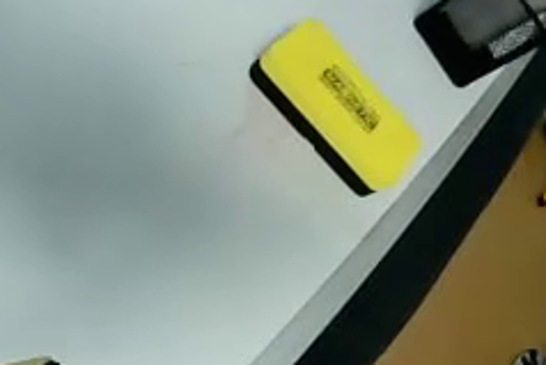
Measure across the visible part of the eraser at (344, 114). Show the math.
True size: about 11.4 cm
Endpoints: (275, 36), (402, 181)
Apparent size = sqrt((402 - 275)^2 + (181 - 36)^2) = 193 px
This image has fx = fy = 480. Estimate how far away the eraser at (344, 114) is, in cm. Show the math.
Depth = focal length * true size / apparent size = 480 * 11.4 / 193 = 28.4 cm
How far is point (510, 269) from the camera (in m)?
1.575
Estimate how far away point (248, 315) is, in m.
0.241
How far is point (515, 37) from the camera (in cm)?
34.7
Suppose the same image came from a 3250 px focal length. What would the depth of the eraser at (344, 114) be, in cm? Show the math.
Depth = focal length * true size / apparent size = 3250 * 11.4 / 193 = 192.0 cm
